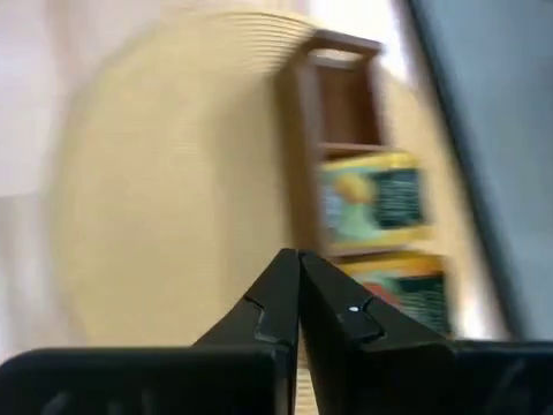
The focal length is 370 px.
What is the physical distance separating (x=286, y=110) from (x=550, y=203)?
6.734ft

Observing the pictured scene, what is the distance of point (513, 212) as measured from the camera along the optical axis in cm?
172.8

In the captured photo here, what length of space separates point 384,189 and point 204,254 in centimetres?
13.8

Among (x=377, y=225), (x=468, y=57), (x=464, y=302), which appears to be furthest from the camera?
(x=468, y=57)

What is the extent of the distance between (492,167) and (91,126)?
1865mm

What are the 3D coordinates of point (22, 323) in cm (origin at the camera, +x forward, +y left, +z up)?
(21.5, 15.0, -6.8)

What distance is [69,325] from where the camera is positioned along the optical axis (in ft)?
0.73

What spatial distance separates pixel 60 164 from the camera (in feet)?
0.79

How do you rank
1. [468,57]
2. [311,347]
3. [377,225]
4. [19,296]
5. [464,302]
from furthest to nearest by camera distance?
[468,57] > [464,302] > [377,225] > [19,296] > [311,347]

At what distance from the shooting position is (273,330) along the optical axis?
2.45 inches

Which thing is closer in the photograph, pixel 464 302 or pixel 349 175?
pixel 349 175

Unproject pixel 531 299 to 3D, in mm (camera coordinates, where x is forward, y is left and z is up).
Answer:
(1675, -1138, -409)

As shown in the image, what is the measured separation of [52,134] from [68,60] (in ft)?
0.19

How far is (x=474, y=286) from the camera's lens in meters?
0.37

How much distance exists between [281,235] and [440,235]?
170 millimetres

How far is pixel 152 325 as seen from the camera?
241 millimetres

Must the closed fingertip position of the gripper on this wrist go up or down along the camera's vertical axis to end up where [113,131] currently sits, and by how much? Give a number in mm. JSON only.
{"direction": "up", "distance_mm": 71}

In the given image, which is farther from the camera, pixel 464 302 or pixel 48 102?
pixel 464 302

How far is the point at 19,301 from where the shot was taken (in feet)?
0.71

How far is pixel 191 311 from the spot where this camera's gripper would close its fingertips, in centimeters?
16.7

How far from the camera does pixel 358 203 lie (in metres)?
0.27

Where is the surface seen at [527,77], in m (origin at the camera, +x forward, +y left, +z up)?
(1.987, -1.331, 0.689)

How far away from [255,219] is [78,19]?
19.5 centimetres

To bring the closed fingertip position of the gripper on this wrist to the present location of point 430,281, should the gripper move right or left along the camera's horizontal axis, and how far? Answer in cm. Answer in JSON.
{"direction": "right", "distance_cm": 9.2}

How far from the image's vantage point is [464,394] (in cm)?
3.5

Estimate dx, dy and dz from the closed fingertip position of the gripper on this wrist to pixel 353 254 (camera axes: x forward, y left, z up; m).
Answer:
(0.153, -0.045, -0.015)

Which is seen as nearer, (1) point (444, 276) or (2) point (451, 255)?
(1) point (444, 276)
